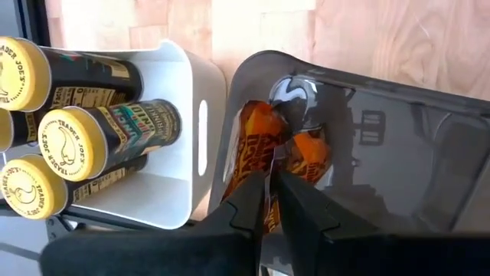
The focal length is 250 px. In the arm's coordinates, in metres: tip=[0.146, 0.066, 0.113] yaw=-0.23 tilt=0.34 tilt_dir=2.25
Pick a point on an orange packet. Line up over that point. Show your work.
Orange packet: pixel (256, 149)
Going straight down, the gripper lands at: (295, 142)
Offset right in the picture ≈ -0.012 m
Offset up in the picture ≈ 0.009 m, ignoring height (the point only appears below the landing spot because of the viewpoint)
Picture right, in the arm's axes = (cos(yaw), sin(yaw)) = (cos(-0.23), sin(-0.23)) = (0.974, -0.228)
Picture up, in the arm's axes = (-sin(yaw), cos(yaw)) = (0.228, 0.974)
Move = offset right × picture right + offset up × picture up = -0.012 × (0.974, -0.228) + 0.009 × (0.228, 0.974) = (-0.010, 0.012) m
Target = tip + move = (0.146, 0.066) + (-0.010, 0.012) = (0.136, 0.078) m
Distance to move = √((-0.010)² + 0.012²) = 0.016 m
Already lined up (within 0.02 m)? 0.016 < 0.02, so yes
